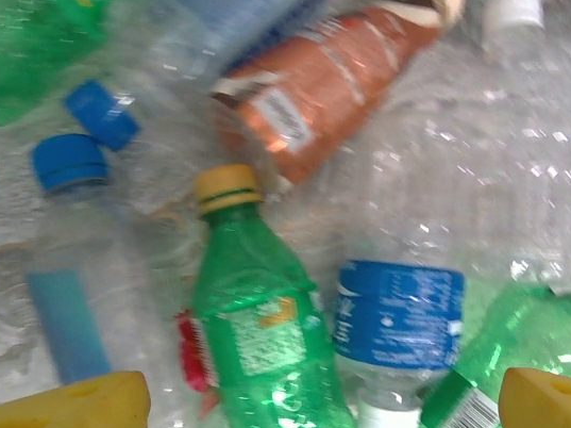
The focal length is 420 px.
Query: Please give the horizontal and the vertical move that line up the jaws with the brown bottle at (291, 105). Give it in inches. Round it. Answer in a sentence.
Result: Lining up the fingers on the brown bottle at (291, 105) means moving them 1 inch to the left and 2 inches up.
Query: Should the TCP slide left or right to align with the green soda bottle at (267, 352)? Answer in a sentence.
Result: Relative to the end effector, the green soda bottle at (267, 352) falls on the left.
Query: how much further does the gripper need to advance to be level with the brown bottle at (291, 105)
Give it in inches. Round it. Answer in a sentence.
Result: In the pointing direction, the distance still to close between the jaws and the brown bottle at (291, 105) is 5 inches.
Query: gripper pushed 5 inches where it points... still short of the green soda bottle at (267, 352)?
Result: No
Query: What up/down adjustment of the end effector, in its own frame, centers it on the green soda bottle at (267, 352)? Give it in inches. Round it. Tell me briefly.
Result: It's 2 inches down in the gripper's frame.
